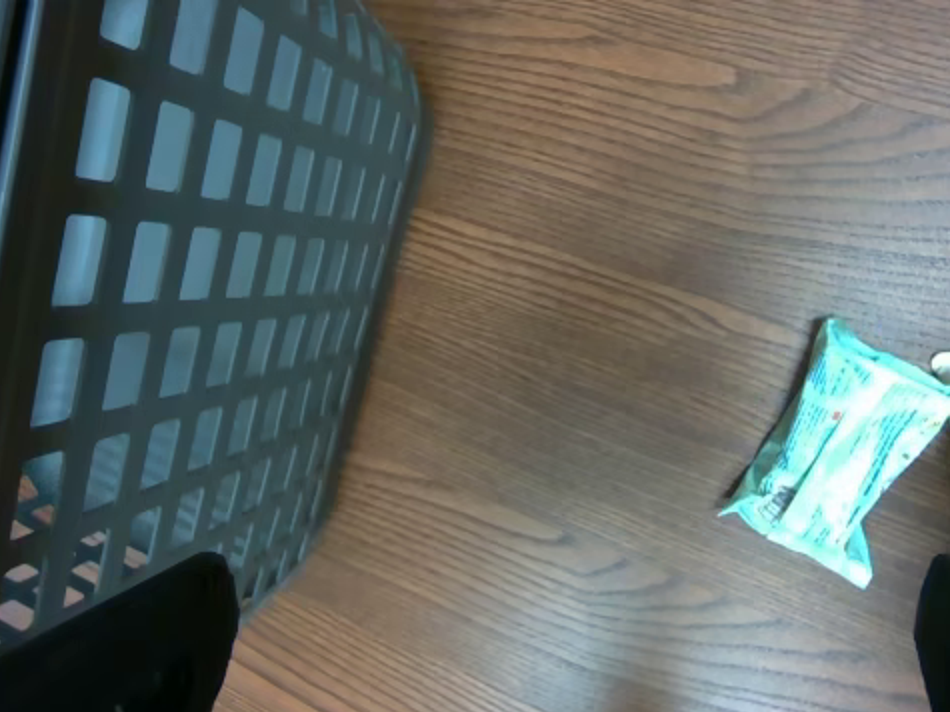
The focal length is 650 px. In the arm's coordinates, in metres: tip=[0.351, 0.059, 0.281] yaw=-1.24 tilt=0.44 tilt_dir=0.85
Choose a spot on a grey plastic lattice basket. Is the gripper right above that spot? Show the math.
Grey plastic lattice basket: at (209, 127)
Spot straight below the gripper: (675, 382)
Error right in the picture ~ -0.138 m
Error up in the picture ~ 0.098 m
Picture right, in the arm's axes = (cos(yaw), sin(yaw)) = (cos(-1.24), sin(-1.24)) = (0.325, -0.946)
Picture up, in the arm's axes = (-sin(yaw), cos(yaw)) = (0.946, 0.325)
Move = error right * picture right + error up * picture up = -0.138 * (0.325, -0.946) + 0.098 * (0.946, 0.325) = (0.048, 0.162) m
Goal = tip + move = (0.351, 0.059) + (0.048, 0.162) = (0.399, 0.221) m
Distance to move = sqrt(0.048**2 + 0.162**2) = 0.169 m
Lined up (within 0.02 m)? 0.169 >= 0.02, so no
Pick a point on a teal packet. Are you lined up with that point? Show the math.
Teal packet: at (863, 421)
Spot straight below the gripper: (675, 382)
Error right in the picture ~ 0.099 m
Error up in the picture ~ -0.016 m
Picture right, in the arm's axes = (cos(yaw), sin(yaw)) = (cos(-1.24), sin(-1.24)) = (0.325, -0.946)
Picture up, in the arm's axes = (-sin(yaw), cos(yaw)) = (0.946, 0.325)
Move = error right * picture right + error up * picture up = 0.099 * (0.325, -0.946) + (-0.016) * (0.946, 0.325) = (0.017, -0.099) m
Goal = tip + move = (0.351, 0.059) + (0.017, -0.099) = (0.368, -0.040) m
Distance to move = sqrt(0.017**2 + (-0.099)**2) = 0.100 m
Lined up (within 0.02 m)? 0.100 >= 0.02, so no
